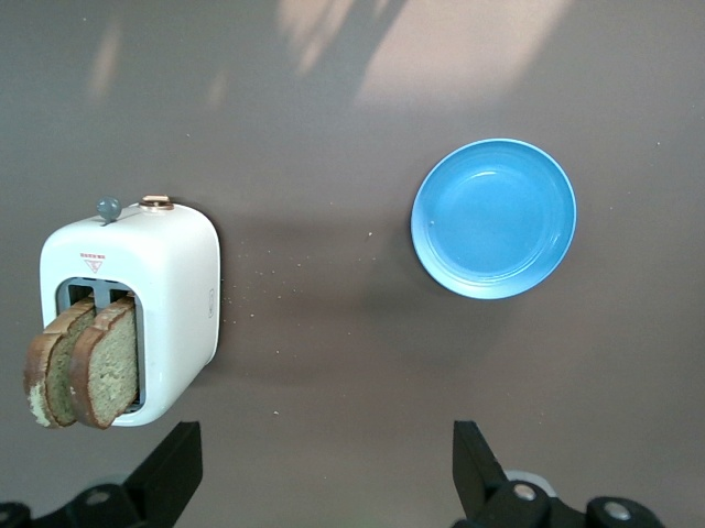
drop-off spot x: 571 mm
From the camera, how far is the surface at column 356, row 296?
58.0 cm
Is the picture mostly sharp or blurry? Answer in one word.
Sharp
i need the depth for the blue plate at column 494, row 218
53.7 cm
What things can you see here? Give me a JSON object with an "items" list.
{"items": ["toaster", "bread slices", "plate", "crumbs", "gripper fingers", "grey surface"]}
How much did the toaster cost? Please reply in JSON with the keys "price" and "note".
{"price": null, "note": "The photo can't show what the toaster cost."}
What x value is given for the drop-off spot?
571 mm
